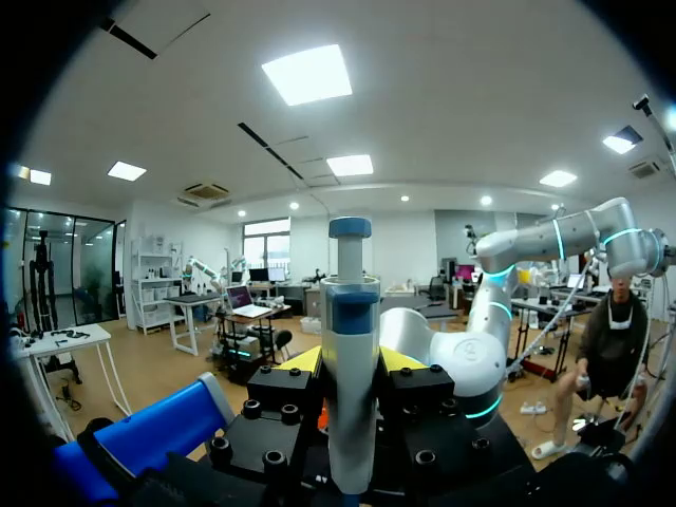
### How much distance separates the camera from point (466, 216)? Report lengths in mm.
~5077 mm

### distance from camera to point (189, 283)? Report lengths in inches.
~92.4 in

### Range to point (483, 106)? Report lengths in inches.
~57.6 in

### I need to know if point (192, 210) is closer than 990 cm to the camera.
yep

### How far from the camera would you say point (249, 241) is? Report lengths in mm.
~5896 mm

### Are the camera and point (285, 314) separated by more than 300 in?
nope

